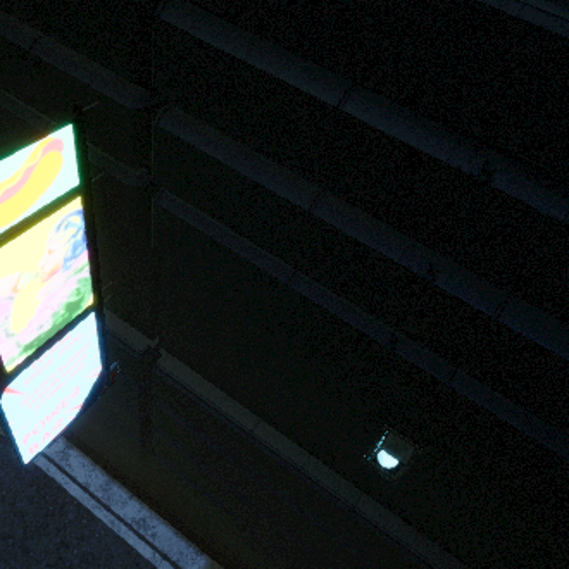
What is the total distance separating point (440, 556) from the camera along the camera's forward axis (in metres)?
6.85

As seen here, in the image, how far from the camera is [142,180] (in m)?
5.28

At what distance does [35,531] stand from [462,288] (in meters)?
11.0

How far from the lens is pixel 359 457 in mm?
6514

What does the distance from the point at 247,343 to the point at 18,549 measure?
821 cm

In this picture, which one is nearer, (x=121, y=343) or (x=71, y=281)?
(x=71, y=281)

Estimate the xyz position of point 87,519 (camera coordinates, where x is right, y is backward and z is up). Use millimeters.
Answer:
(-3915, -12063, -4542)

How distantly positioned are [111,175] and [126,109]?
3.06 feet

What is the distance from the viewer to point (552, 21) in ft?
7.98

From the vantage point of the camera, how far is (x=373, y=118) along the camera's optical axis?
131 inches

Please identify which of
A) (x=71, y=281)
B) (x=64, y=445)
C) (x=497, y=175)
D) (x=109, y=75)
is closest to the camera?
(x=497, y=175)

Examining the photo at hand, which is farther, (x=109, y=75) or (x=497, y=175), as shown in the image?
(x=109, y=75)

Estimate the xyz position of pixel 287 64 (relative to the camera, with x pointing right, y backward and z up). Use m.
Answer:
(0.02, -3.47, 1.47)

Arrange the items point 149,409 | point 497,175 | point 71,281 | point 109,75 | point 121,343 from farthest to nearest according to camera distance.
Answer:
point 149,409
point 121,343
point 71,281
point 109,75
point 497,175

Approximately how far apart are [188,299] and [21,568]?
8.03 m

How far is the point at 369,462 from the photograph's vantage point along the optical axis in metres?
6.45

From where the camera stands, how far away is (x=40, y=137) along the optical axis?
14.3ft

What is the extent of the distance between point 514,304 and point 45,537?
36.5 feet

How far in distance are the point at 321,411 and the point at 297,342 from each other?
3.37 ft

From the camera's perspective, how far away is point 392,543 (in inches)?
272

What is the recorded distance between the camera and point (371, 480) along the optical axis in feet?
21.9

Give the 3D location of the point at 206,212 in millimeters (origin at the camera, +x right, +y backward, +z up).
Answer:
(-689, -4863, 665)

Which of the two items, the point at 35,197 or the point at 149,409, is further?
the point at 149,409
